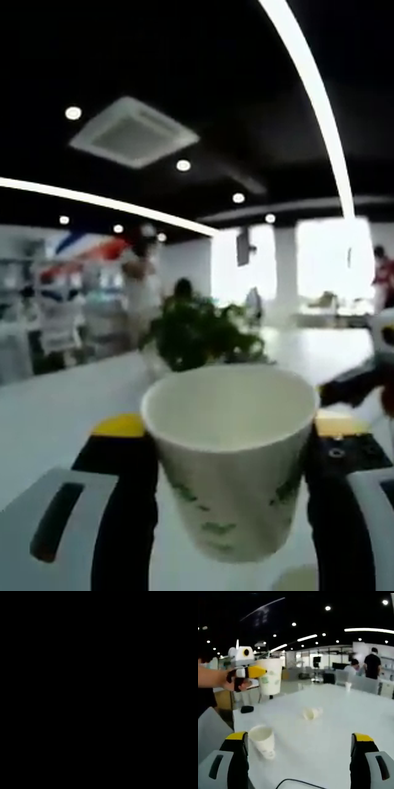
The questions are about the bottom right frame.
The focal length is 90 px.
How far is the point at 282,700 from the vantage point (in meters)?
0.715

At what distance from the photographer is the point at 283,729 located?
1.251 feet

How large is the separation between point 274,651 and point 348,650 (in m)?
4.809

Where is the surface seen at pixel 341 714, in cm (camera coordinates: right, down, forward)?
(26.5, 13.5, 47.1)

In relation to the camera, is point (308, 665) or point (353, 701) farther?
point (308, 665)

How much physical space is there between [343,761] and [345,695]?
0.667m

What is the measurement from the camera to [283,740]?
12.50 inches

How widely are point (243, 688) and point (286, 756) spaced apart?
0.264 meters

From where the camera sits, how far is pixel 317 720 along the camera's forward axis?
17.31 inches

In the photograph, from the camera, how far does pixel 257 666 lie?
0.613 feet

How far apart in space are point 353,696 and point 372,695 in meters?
0.278

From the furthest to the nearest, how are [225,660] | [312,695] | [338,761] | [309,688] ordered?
[225,660] → [309,688] → [312,695] → [338,761]

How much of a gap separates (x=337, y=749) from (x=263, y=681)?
31.7 cm

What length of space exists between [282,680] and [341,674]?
406.3 cm

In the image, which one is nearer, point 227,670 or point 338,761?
point 338,761

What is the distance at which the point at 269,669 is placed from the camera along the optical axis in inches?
7.23

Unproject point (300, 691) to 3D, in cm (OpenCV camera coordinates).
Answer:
(4.3, 0.2, 95.0)

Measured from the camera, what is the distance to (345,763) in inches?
7.09

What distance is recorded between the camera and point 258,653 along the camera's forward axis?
215.61 inches

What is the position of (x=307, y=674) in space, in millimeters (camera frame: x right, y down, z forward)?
(758, -1069, 5792)

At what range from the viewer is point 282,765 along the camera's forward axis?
20.5 centimetres

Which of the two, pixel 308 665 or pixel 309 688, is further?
pixel 308 665

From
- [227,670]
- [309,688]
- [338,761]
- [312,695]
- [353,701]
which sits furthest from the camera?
[309,688]
